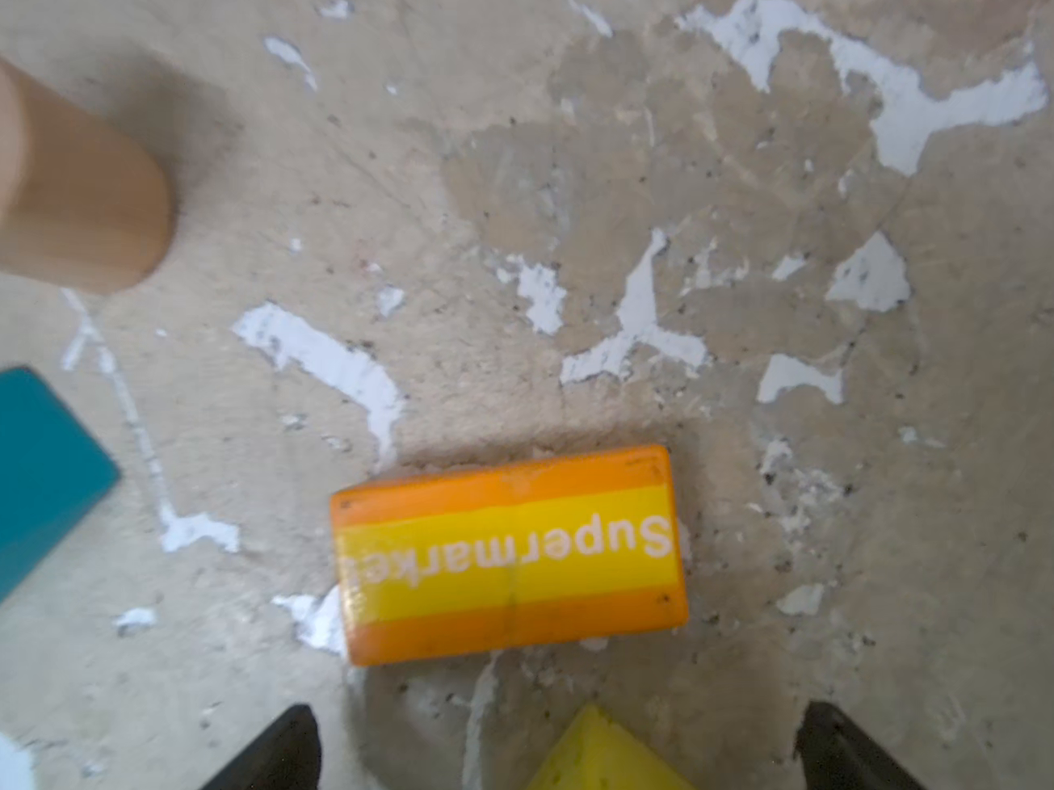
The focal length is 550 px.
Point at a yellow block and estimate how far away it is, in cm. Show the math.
Position in the image: (531, 553)
Edges: (339, 577), (678, 534)
Span in pixels = √((678 - 339)² + (577 - 534)²) = 342 px
True span ≈ 5.7 cm
Distance = focal length × true span / span in pixels = 550 × 5.7 / 342 = 9.2 cm
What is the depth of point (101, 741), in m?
0.107
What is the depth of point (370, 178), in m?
0.106
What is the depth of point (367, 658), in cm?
9.3
